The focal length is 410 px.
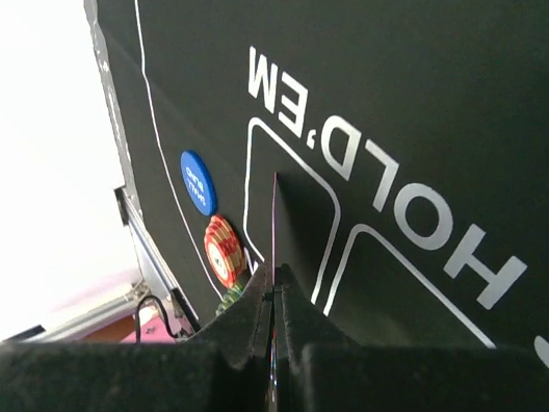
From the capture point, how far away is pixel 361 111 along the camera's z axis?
0.134 m

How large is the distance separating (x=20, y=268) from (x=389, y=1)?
741mm

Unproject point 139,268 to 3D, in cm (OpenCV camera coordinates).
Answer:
(-28.2, 13.2, 85.3)

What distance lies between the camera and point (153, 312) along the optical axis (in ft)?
2.808

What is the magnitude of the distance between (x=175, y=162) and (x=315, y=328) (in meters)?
0.278

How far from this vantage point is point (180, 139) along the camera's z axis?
1.010 feet

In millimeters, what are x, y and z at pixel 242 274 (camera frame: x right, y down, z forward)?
(-22, 48, 284)

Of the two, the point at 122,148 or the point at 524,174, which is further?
the point at 122,148

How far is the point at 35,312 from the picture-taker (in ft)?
2.500

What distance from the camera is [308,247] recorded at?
19.7 centimetres

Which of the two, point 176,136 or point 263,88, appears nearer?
point 263,88

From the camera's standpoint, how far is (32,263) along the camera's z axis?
2.236 feet

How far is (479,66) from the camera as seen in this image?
0.095 metres

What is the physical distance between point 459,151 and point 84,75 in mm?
532

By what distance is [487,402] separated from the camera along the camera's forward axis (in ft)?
0.099

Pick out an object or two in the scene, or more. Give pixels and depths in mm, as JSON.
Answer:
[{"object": "red chip", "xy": [225, 252], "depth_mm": 262}, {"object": "blue chip", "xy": [197, 182], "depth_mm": 296}]

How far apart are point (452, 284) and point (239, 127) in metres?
0.133
